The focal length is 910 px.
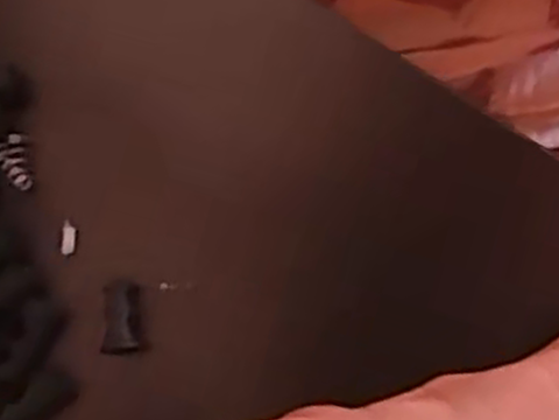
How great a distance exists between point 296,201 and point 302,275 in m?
0.03

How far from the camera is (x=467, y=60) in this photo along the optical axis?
0.32 metres

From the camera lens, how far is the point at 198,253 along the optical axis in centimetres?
39.4

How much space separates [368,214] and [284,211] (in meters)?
0.04

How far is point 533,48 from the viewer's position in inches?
11.82

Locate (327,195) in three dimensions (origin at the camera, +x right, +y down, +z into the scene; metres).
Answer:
(0.022, -0.007, 0.398)

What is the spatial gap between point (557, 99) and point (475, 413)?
0.736 ft

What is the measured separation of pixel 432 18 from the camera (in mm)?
309

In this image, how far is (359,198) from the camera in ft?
1.30

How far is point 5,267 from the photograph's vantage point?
22.6 centimetres

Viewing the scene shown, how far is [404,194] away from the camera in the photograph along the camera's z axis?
1.286 ft

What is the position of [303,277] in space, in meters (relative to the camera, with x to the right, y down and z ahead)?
(0.011, 0.028, 0.393)

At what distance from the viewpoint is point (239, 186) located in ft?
1.31

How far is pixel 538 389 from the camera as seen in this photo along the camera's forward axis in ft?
0.47

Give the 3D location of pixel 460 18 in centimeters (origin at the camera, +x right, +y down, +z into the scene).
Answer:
(6.2, -6.6, 30.4)
